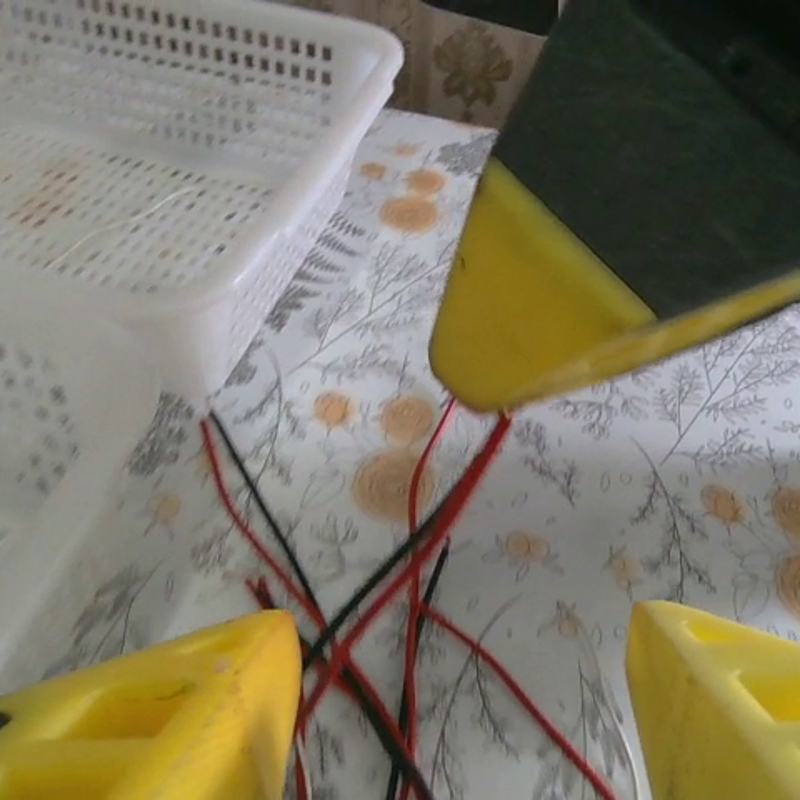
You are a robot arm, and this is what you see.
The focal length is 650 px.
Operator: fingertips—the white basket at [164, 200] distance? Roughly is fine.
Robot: 0.41 m
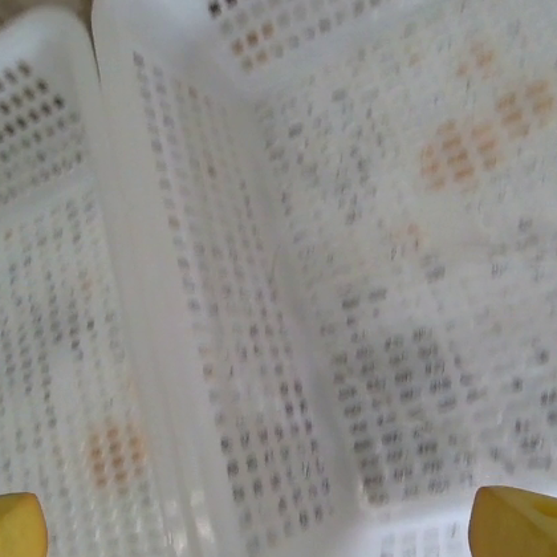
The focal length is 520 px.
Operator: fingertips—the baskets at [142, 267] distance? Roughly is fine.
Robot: 0.16 m
